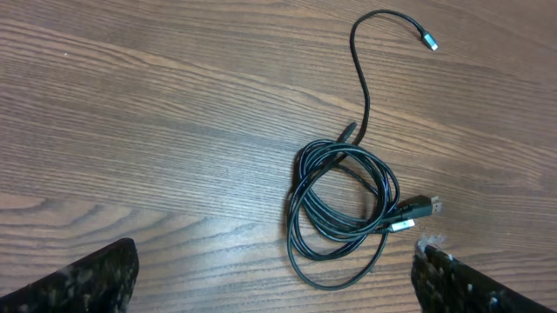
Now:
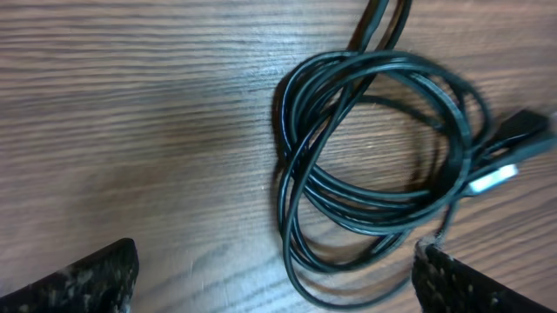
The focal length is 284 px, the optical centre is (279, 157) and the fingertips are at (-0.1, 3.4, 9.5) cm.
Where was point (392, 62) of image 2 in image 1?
[354, 150]
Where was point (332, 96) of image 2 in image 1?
[324, 159]
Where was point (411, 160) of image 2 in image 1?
[360, 208]
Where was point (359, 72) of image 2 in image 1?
[339, 149]
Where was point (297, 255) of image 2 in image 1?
[295, 242]
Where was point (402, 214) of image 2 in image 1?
[353, 229]
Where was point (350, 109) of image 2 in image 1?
[332, 168]
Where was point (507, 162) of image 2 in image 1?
[409, 215]
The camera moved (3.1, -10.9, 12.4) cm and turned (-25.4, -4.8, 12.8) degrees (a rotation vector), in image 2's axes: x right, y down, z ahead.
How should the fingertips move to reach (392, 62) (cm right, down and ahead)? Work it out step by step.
Match in image 1: (354, 150)
Lens distortion: small
Without the rotation = (354, 150) rotated by (25.4, 4.8, -12.8) degrees = (373, -11)
Shift in y = -11 − 62 = -73 px
Pixels from centre = -11 − 157 = -168 px
Depth = (focal length × move down − pixels from centre × move ahead) ÷ shift = (284 × (-10.9) − (-168) × 12.4) ÷ (-73) = (-3095.6 − (-2083.2)) ÷ (-73) = -1012.4 ÷ (-73) = 13.9 cm
Right of the camera = (x − centre x) × depth ÷ focal length = (392 − 279) × 13.9 ÷ 284 = 5.5 cm
Down from the camera = (y − centre y) × depth ÷ focal length = (62 − 157) × 13.9 ÷ 284 = -4.6 cm
Offset = (right, down, depth) − fingertips = (5.5, -4.6, 13.9) − (-0.1, 3.4, 9.5) = (5.6, -8.0, 4.4) cm
Would closing now pinch that exact spot? no
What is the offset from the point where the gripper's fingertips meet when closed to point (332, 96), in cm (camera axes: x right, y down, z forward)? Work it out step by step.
Match in image 1: (324, 159)
Lens distortion: small
Without the rotation = (324, 159) rotated by (25.4, 4.8, -12.8) degrees = (339, 9)
Shift in y = 9 − 96 = -87 px
Pixels from centre = 9 − 157 = -148 px
Depth = (focal length × move down − pixels from centre × move ahead) ÷ shift = (284 × (-10.9) − (-148) × 12.4) ÷ (-87) = (-3095.6 − (-1835.2)) ÷ (-87) = -1260.4 ÷ (-87) = 14.5 cm
Right of the camera = (x − centre x) × depth ÷ focal length = (332 − 279) × 14.5 ÷ 284 = 2.7 cm
Down from the camera = (y − centre y) × depth ÷ focal length = (96 − 157) × 14.5 ÷ 284 = -3.1 cm
Offset = (right, down, depth) − fingertips = (2.7, -3.1, 14.5) − (-0.1, 3.4, 9.5) = (2.8, -6.5, 5.0) cm
Would closing now pinch that exact spot? no
